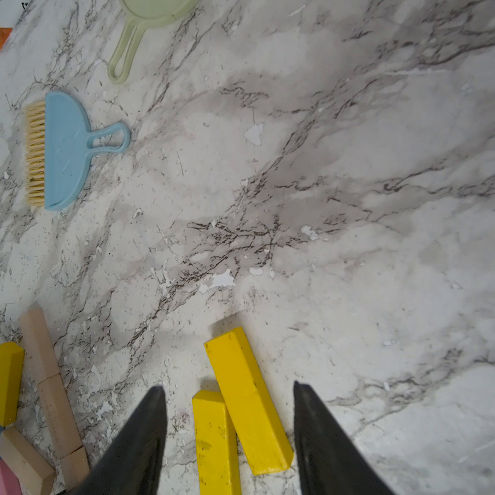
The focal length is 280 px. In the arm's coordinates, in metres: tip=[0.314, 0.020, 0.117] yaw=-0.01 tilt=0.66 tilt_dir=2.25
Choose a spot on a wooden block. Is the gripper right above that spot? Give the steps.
Wooden block: at (216, 435)
Spot straight below the gripper: (294, 327)
Offset right in the picture ~ -0.055 m
Offset up in the picture ~ -0.080 m
Picture right, in the arm's axes = (cos(yaw), sin(yaw)) = (cos(-0.01), sin(-0.01)) = (1.000, -0.010)
Picture up, in the arm's axes = (-sin(yaw), cos(yaw)) = (0.010, 1.000)
Move = offset right * picture right + offset up * picture up = -0.055 * (1.000, -0.010) + (-0.080) * (0.010, 1.000) = (-0.056, -0.079) m
Target = tip + move = (0.314, 0.020) + (-0.056, -0.079) = (0.258, -0.059) m
Distance to move = sqrt((-0.056)**2 + (-0.079)**2) = 0.097 m
Lined up (within 0.02 m)? 0.097 >= 0.02, so no
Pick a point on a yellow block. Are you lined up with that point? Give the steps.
Yellow block: at (243, 387)
Spot straight below the gripper: (294, 327)
Offset right in the picture ~ -0.033 m
Offset up in the picture ~ -0.041 m
Picture right, in the arm's axes = (cos(yaw), sin(yaw)) = (cos(-0.01), sin(-0.01)) = (1.000, -0.010)
Picture up, in the arm's axes = (-sin(yaw), cos(yaw)) = (0.010, 1.000)
Move = offset right * picture right + offset up * picture up = -0.033 * (1.000, -0.010) + (-0.041) * (0.010, 1.000) = (-0.033, -0.041) m
Target = tip + move = (0.314, 0.020) + (-0.033, -0.041) = (0.281, -0.021) m
Distance to move = sqrt((-0.033)**2 + (-0.041)**2) = 0.053 m
Lined up (within 0.02 m)? 0.053 >= 0.02, so no
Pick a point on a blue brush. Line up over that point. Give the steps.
Blue brush: at (59, 136)
Spot straight below the gripper: (294, 327)
Offset right in the picture ~ -0.252 m
Offset up in the picture ~ 0.165 m
Picture right, in the arm's axes = (cos(yaw), sin(yaw)) = (cos(-0.01), sin(-0.01)) = (1.000, -0.010)
Picture up, in the arm's axes = (-sin(yaw), cos(yaw)) = (0.010, 1.000)
Move = offset right * picture right + offset up * picture up = -0.252 * (1.000, -0.010) + 0.165 * (0.010, 1.000) = (-0.250, 0.168) m
Target = tip + move = (0.314, 0.020) + (-0.250, 0.168) = (0.064, 0.188) m
Distance to move = sqrt((-0.250)**2 + 0.168**2) = 0.301 m
Lined up before the move (within 0.02 m)? 0.301 >= 0.02, so no
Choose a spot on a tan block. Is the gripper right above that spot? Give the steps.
Tan block: at (37, 342)
Spot straight below the gripper: (294, 327)
Offset right in the picture ~ -0.280 m
Offset up in the picture ~ -0.047 m
Picture right, in the arm's axes = (cos(yaw), sin(yaw)) = (cos(-0.01), sin(-0.01)) = (1.000, -0.010)
Picture up, in the arm's axes = (-sin(yaw), cos(yaw)) = (0.010, 1.000)
Move = offset right * picture right + offset up * picture up = -0.280 * (1.000, -0.010) + (-0.047) * (0.010, 1.000) = (-0.280, -0.044) m
Target = tip + move = (0.314, 0.020) + (-0.280, -0.044) = (0.034, -0.024) m
Distance to move = sqrt((-0.280)**2 + (-0.044)**2) = 0.283 m
Lined up (within 0.02 m)? 0.283 >= 0.02, so no
